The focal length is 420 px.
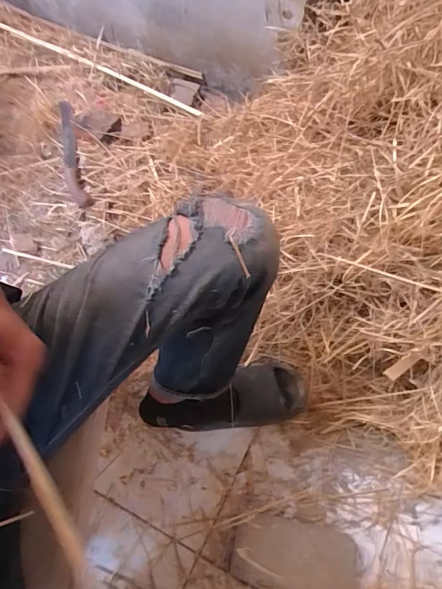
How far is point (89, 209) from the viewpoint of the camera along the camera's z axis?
1.06 m

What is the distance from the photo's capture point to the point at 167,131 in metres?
1.12

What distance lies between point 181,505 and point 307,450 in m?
0.27

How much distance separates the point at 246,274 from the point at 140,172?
0.74 metres

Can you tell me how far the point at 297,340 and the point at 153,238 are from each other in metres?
0.48

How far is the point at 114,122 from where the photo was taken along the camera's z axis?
1.15m

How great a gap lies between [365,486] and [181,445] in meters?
0.37

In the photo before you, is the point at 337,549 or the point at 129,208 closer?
the point at 337,549

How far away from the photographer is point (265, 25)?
3.421 ft

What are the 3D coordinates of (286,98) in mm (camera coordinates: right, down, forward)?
(147, -437, 934)

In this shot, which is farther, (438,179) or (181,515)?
(181,515)

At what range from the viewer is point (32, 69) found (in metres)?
1.31

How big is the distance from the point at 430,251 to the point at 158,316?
0.49 meters

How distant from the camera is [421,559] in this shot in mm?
772

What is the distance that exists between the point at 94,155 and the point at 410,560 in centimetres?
116.2

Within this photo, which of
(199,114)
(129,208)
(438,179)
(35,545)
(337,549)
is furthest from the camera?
(199,114)

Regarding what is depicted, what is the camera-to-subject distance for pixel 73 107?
125.5 cm

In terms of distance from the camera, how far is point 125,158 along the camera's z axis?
1.12m

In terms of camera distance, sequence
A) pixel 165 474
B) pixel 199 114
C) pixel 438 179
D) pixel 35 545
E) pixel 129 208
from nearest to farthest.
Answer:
pixel 35 545
pixel 438 179
pixel 165 474
pixel 129 208
pixel 199 114

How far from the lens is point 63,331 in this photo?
490mm

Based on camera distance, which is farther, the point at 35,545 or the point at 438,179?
the point at 438,179

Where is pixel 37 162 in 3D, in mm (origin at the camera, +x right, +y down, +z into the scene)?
(-490, -352, 1123)

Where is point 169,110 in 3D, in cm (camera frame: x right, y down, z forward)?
(-15.1, -53.6, 121.9)
